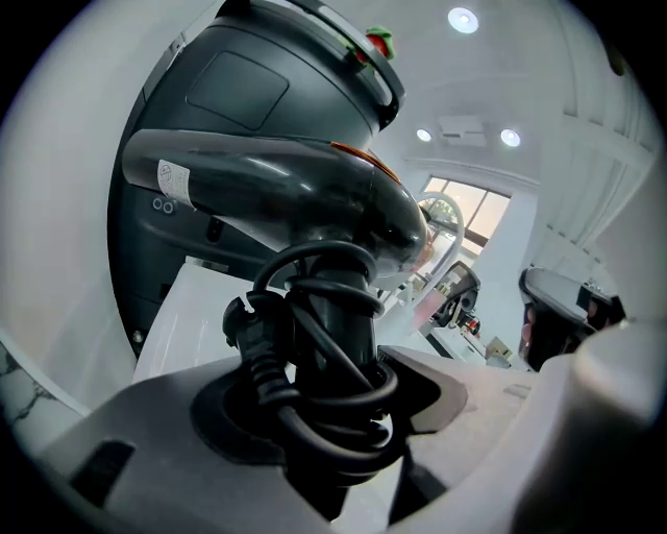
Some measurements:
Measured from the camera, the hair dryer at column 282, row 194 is 3.4 in away.
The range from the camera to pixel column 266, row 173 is 3.2 in.
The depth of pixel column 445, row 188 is 200.6 in.
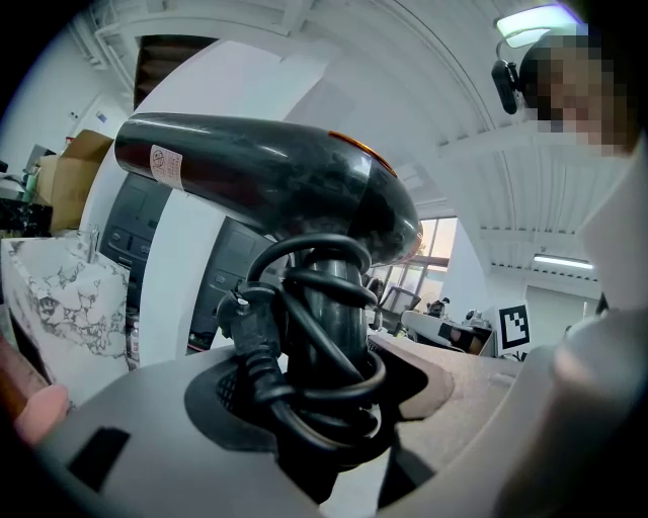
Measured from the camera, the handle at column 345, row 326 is 3.0 in away.
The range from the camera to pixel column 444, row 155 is 52.4 in.
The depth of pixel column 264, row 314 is 2.9 in.
